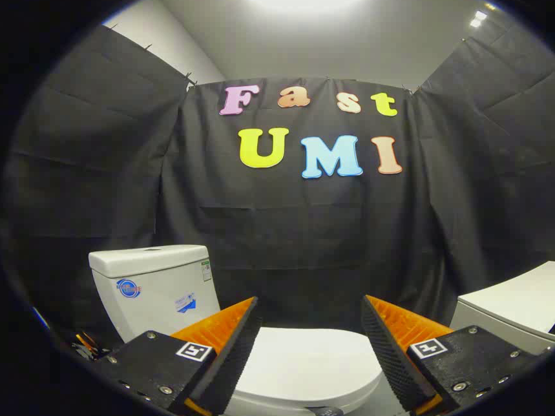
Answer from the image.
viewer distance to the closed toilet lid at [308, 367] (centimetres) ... 34.4
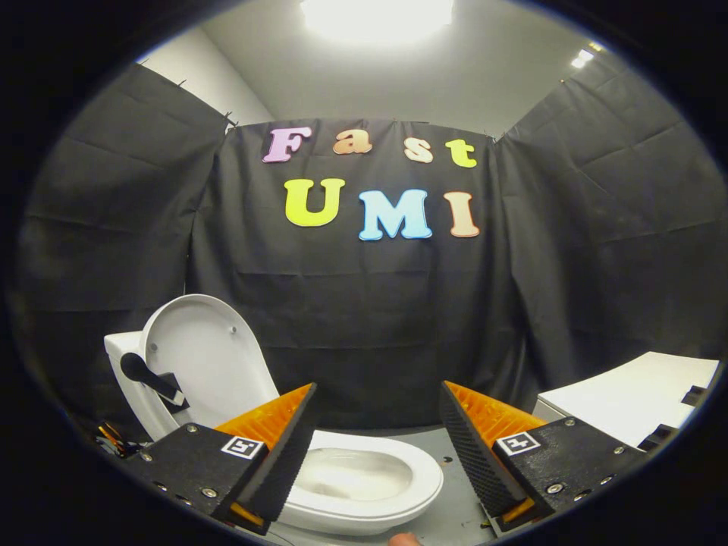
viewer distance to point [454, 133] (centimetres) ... 148.9
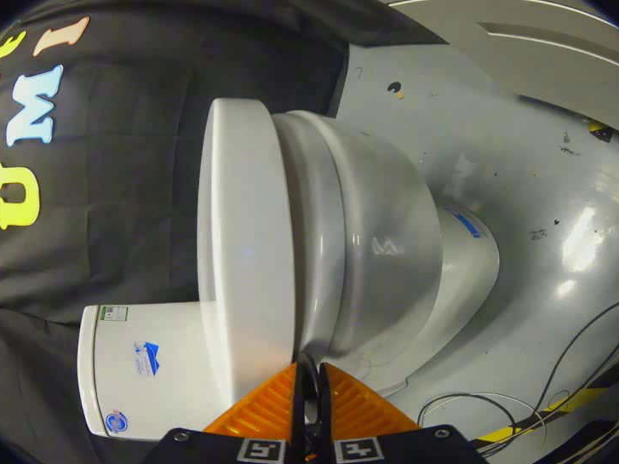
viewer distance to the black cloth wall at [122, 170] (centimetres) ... 86.0
